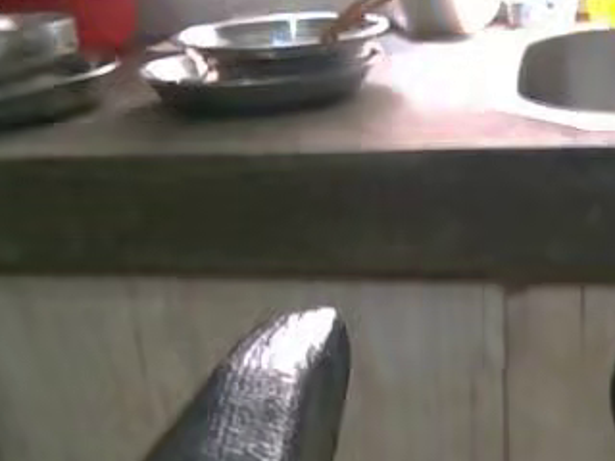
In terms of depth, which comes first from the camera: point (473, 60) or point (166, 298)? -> It's point (166, 298).
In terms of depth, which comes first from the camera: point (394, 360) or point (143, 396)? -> It's point (394, 360).
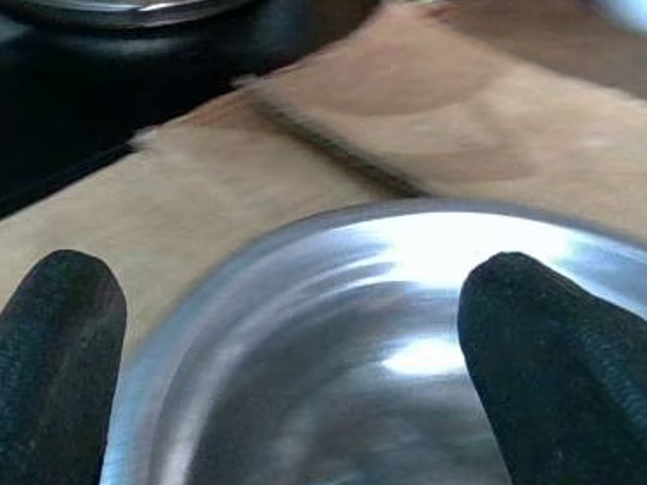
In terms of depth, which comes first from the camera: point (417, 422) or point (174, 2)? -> It's point (417, 422).
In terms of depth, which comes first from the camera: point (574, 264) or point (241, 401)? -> It's point (241, 401).
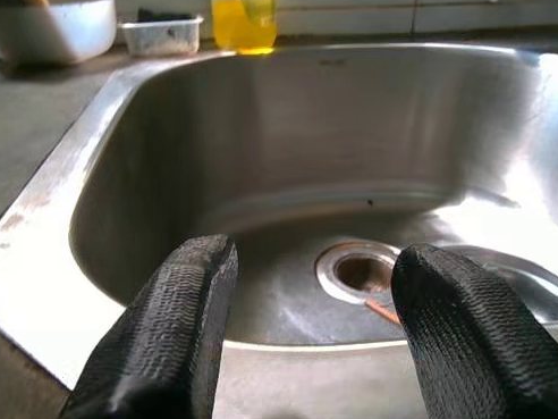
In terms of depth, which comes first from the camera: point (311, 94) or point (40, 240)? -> It's point (40, 240).
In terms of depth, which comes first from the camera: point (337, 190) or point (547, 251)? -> It's point (547, 251).
